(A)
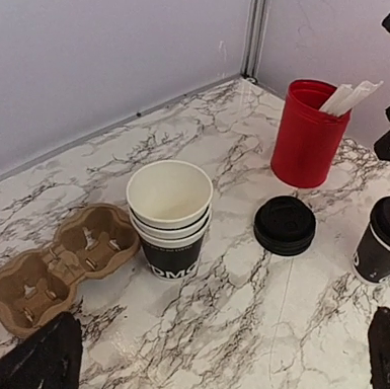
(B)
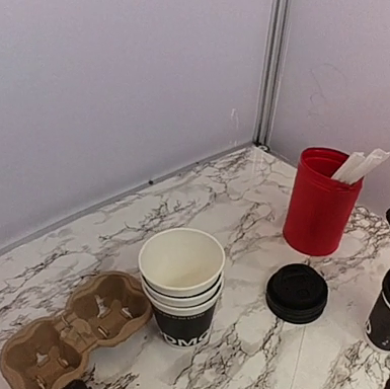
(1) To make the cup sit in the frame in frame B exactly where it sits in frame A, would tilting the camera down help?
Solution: yes
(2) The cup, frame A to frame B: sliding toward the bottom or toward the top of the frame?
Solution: toward the bottom
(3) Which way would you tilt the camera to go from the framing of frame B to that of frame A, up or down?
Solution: down
